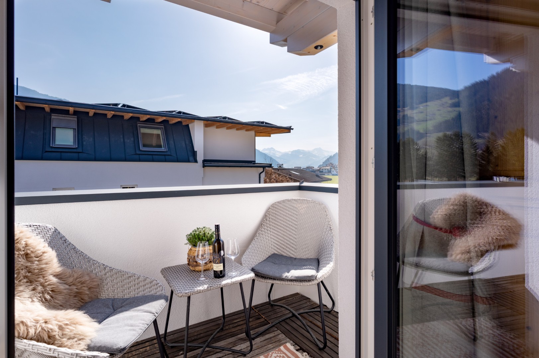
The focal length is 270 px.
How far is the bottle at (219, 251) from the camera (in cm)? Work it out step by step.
Edges: (217, 224), (219, 278)
True size ≈ 32.9 cm
Size in the image = √((219 - 217)² + (278 - 224)²) = 54 px
Distance = focal length · true size / size in the image = 270 · 32.9 / 54 = 164.5 cm
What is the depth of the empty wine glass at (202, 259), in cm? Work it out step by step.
Edges: (202, 241), (202, 281)
True size ≈ 23.8 cm
Size in the image = 281 - 241 = 40 px
Distance = focal length · true size / size in the image = 270 · 23.8 / 40 = 160.7 cm
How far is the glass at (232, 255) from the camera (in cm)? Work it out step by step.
Edges: (233, 238), (231, 276)
True size ≈ 23.6 cm
Size in the image = √((233 - 231)² + (276 - 238)²) = 38 px
Distance = focal length · true size / size in the image = 270 · 23.6 / 38 = 167.7 cm
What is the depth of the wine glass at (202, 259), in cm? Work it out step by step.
Edges: (202, 241), (202, 281)
True size ≈ 23.9 cm
Size in the image = 281 - 241 = 40 px
Distance = focal length · true size / size in the image = 270 · 23.9 / 40 = 161.3 cm
